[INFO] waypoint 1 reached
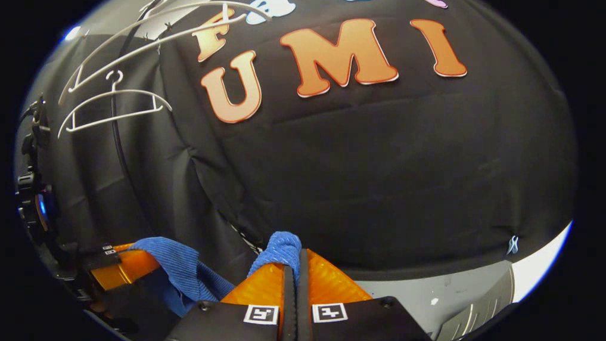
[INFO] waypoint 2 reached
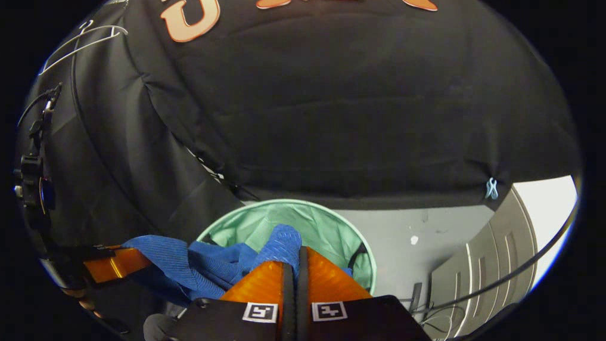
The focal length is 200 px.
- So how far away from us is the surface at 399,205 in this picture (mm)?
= 982
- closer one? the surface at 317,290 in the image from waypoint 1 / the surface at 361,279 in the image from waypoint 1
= surface at 317,290 in the image from waypoint 1
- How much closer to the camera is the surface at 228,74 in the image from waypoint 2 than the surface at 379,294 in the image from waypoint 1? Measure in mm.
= 232
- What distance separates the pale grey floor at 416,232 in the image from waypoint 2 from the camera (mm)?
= 871
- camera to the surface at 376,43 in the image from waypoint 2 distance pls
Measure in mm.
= 471
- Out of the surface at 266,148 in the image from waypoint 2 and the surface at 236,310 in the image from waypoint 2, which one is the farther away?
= surface at 266,148 in the image from waypoint 2
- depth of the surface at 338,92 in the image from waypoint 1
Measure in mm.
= 615
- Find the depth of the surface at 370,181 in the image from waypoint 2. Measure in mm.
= 899
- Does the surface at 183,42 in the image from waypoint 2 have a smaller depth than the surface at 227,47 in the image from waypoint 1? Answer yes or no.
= Yes
